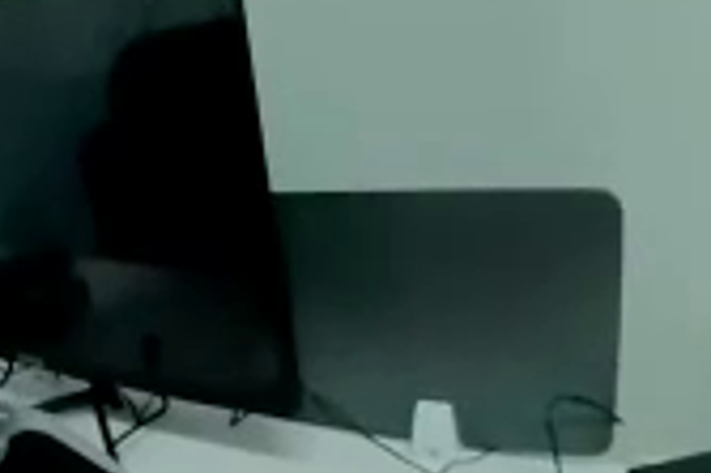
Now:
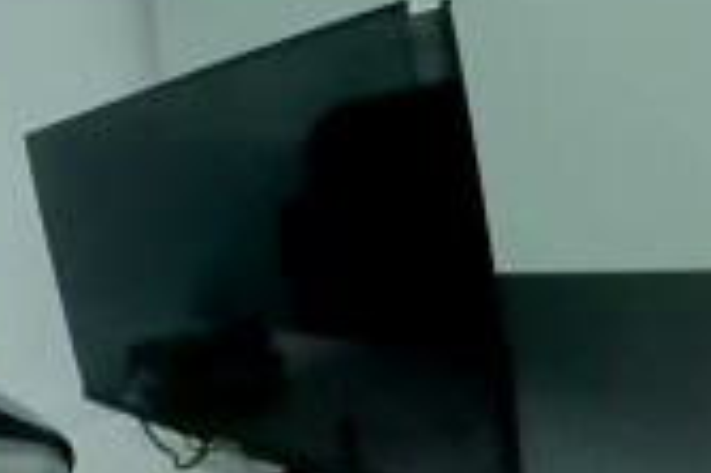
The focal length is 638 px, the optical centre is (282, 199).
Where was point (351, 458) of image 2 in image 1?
[152, 368]
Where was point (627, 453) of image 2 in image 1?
[395, 352]
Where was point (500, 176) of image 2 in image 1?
[277, 103]
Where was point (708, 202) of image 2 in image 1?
[475, 135]
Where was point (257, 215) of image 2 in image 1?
[55, 137]
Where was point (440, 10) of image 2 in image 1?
out of view
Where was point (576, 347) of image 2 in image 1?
[348, 259]
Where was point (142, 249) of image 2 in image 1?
out of view
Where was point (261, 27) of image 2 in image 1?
out of view
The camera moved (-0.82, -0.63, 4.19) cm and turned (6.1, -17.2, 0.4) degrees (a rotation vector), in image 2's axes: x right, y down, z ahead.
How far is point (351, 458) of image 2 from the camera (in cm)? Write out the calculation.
In image 1: (152, 368)
Lens distortion: too large to triangulate
Depth by eye ≈ 50.6 cm
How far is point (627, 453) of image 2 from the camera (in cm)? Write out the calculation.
In image 1: (395, 352)
Lens distortion: too large to triangulate
Depth by eye ≈ 46.2 cm
